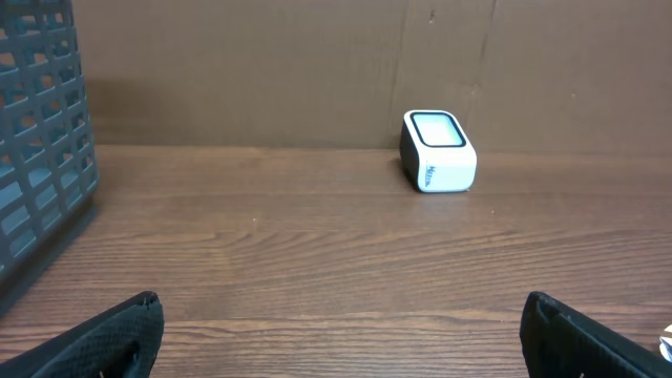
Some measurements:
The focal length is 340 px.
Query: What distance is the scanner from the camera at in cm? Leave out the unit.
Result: 48.5
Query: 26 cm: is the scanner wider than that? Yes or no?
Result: No
